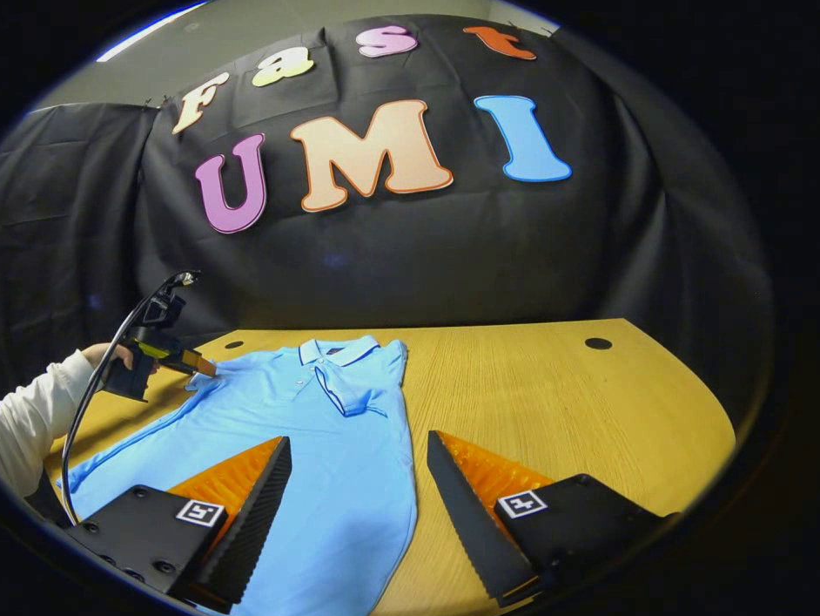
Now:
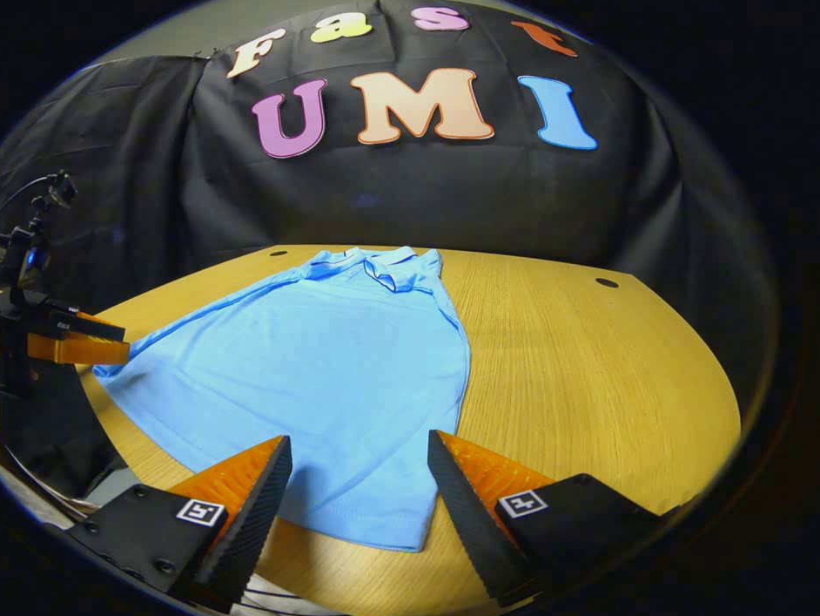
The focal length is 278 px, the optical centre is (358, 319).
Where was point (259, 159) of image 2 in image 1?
[207, 235]
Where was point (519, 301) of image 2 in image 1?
[499, 411]
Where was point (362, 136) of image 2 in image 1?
[306, 202]
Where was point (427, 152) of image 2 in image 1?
[380, 213]
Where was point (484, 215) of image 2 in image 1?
[452, 282]
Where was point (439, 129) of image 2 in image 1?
[390, 183]
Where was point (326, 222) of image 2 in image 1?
[281, 304]
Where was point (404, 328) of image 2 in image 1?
[352, 481]
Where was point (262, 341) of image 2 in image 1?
hidden
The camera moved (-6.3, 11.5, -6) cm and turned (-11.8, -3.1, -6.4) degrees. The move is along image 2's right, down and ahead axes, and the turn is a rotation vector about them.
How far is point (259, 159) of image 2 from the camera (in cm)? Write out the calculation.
In image 1: (207, 235)
Lens distortion: too large to triangulate
Estimated depth ≈ 75.4 cm
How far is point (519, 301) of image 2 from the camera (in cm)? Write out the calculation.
In image 1: (499, 411)
Lens distortion: too large to triangulate
Estimated depth ≈ 36.0 cm
